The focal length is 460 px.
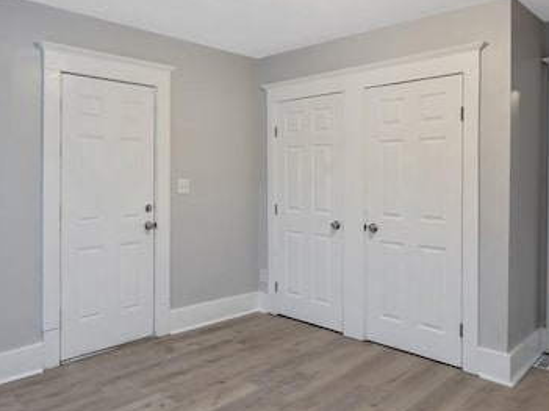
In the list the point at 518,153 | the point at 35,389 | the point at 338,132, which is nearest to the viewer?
the point at 35,389

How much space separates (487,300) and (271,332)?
65.8 inches

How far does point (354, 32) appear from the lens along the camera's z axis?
3888mm

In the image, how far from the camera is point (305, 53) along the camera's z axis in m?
4.28

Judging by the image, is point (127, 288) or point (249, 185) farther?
point (249, 185)

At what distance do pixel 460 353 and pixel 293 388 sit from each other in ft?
4.23

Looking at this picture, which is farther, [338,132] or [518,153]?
[338,132]

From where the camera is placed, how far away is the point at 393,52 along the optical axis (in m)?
3.75

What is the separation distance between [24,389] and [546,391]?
3.29 meters

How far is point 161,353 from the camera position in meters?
3.48

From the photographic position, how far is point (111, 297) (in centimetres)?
350

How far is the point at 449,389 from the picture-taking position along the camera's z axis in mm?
3234

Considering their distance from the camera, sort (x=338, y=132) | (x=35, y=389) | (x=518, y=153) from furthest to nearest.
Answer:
(x=338, y=132), (x=518, y=153), (x=35, y=389)

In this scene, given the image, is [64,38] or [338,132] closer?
[64,38]

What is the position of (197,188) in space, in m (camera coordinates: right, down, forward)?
(-0.72, -0.16, 4.14)

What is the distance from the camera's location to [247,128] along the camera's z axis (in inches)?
180

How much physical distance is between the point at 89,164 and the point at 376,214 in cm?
231

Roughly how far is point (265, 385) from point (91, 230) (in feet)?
5.39

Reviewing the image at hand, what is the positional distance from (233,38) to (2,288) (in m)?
2.72

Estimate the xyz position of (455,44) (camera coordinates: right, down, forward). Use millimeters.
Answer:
(1249, -1153, 3467)

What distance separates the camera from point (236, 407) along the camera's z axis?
2.77 m

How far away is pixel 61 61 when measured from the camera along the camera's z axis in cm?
302

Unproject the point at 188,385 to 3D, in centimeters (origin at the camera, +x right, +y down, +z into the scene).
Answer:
(-58, 116, 300)
